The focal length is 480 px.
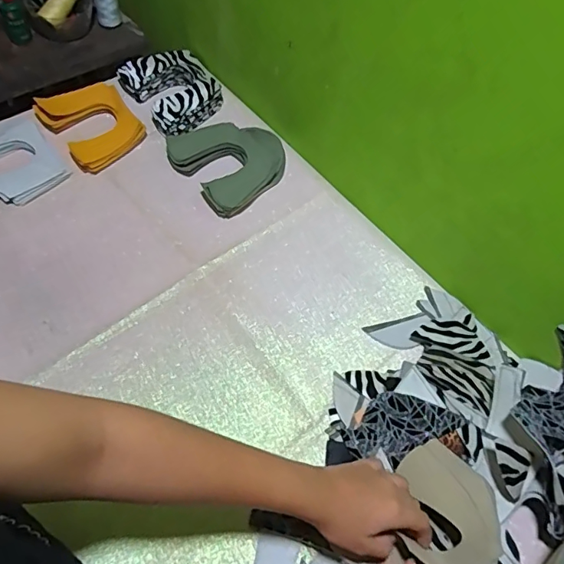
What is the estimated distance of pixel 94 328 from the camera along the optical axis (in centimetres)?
62.3

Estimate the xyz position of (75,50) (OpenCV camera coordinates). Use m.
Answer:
(-0.415, -0.466, 0.918)

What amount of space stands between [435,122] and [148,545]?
0.581m

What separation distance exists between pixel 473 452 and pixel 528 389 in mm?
129

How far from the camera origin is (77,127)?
2.558ft

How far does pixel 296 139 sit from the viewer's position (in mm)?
828

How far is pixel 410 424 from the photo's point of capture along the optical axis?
0.572m

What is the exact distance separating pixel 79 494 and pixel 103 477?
0.058 feet

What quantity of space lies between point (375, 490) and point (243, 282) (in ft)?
1.072

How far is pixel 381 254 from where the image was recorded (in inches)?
29.16

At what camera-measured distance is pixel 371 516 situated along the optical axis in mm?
446

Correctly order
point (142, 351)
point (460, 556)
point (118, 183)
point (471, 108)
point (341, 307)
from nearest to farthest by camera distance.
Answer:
point (460, 556) → point (471, 108) → point (142, 351) → point (341, 307) → point (118, 183)

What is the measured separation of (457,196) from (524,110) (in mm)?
136

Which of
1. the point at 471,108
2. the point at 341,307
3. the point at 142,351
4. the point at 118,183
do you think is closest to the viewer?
the point at 471,108

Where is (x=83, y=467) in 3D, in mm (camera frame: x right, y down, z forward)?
(-131, 121, 318)

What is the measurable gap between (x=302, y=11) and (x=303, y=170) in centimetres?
23.7

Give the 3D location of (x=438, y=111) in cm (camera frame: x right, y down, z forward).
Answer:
(19.0, -20.9, 58.2)

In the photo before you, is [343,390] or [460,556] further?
[343,390]

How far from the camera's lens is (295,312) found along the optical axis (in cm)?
67.0

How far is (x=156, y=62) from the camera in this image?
32.06 inches

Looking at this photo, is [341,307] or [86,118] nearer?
[341,307]

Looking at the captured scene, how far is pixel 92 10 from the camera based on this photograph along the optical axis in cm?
91.9

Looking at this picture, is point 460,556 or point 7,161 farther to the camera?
point 7,161
